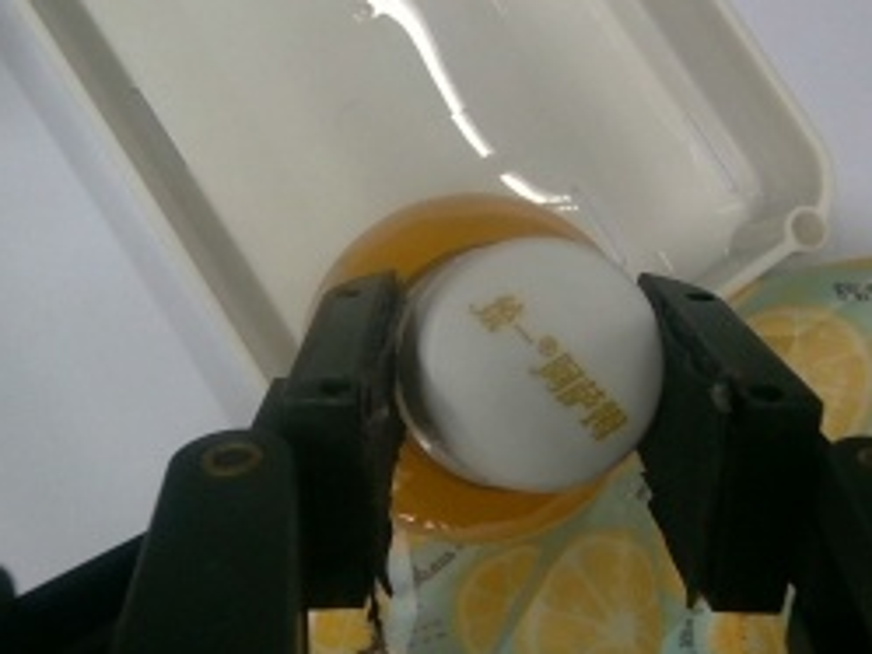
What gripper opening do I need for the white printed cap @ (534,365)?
3.2 centimeters.

